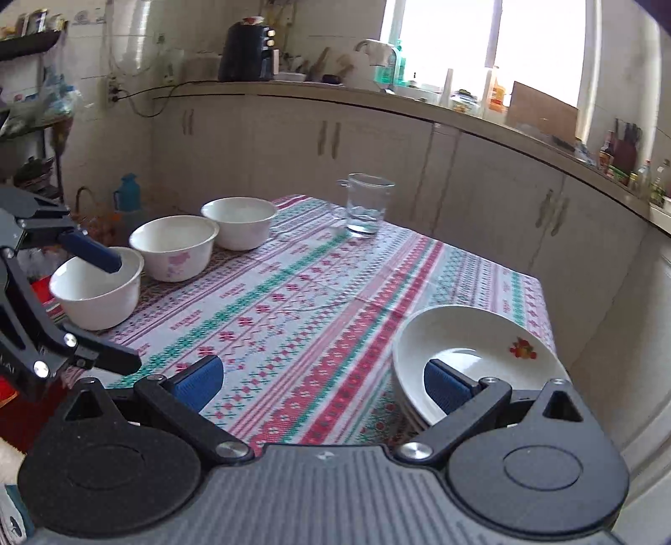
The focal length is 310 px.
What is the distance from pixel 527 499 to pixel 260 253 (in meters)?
0.430

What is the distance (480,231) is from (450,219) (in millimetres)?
113

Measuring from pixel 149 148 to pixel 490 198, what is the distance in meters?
1.803

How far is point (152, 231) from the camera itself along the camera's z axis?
0.363 metres

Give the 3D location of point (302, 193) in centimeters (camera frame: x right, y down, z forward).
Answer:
(-8.8, -38.4, 122.9)

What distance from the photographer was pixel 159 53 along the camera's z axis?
1240mm

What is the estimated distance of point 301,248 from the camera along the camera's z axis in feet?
1.512

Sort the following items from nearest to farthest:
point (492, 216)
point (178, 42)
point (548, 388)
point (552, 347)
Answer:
point (548, 388)
point (552, 347)
point (492, 216)
point (178, 42)

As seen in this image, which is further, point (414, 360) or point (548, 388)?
point (414, 360)

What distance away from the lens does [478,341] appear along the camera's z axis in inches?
11.50

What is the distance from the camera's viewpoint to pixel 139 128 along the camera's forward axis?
139.7cm

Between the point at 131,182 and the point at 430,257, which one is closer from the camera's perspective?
the point at 430,257

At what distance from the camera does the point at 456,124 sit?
2.654 ft

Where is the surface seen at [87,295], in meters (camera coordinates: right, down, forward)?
(-0.267, 0.009, 0.278)

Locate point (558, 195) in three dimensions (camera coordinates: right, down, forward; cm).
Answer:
(74.2, -29.3, 75.6)

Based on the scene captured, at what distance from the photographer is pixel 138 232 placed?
13.34 inches

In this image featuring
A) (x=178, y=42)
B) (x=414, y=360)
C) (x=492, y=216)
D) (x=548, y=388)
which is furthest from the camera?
(x=178, y=42)

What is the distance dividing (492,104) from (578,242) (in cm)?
75.1

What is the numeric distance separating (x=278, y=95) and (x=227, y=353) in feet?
3.737

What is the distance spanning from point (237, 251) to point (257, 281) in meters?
0.085

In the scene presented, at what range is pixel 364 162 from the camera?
105.2cm

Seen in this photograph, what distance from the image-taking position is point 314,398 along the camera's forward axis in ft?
0.784

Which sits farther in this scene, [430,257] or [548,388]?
[430,257]
